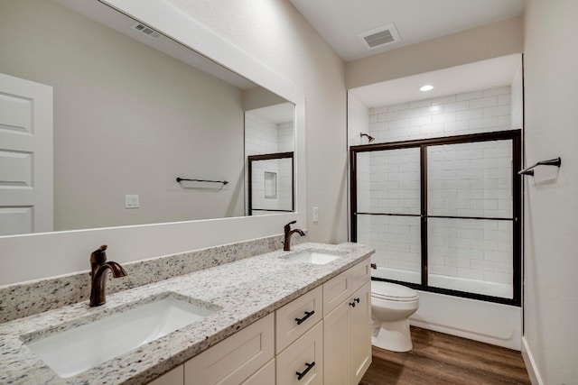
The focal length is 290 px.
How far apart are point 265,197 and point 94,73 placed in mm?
1134

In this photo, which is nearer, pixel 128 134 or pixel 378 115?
pixel 128 134

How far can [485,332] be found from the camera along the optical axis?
2494mm

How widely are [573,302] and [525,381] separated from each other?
1214 mm

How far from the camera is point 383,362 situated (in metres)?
2.22

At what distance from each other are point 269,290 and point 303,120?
1.51m

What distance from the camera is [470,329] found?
2.55m

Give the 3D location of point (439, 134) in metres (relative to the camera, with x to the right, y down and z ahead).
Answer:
(1.77, -0.68, 3.41)

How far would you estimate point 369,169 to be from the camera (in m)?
3.78

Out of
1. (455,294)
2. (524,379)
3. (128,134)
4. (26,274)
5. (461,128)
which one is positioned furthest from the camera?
(461,128)

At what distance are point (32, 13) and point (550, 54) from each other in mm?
2289

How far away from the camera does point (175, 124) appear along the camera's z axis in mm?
1363

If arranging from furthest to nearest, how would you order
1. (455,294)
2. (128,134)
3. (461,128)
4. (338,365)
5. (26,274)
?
(461,128), (455,294), (338,365), (128,134), (26,274)

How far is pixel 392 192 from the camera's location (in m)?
3.71

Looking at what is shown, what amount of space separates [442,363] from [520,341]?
2.44 feet

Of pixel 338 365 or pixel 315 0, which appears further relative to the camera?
pixel 315 0

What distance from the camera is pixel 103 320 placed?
2.96ft

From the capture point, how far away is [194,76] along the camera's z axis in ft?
4.80

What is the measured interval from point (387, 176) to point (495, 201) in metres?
1.17

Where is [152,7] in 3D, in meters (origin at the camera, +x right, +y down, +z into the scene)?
(-0.58, -0.78, 1.22)

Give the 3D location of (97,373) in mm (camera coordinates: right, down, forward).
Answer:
(-383, 363, 580)

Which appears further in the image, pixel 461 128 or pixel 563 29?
pixel 461 128

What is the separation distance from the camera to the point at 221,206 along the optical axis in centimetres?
158
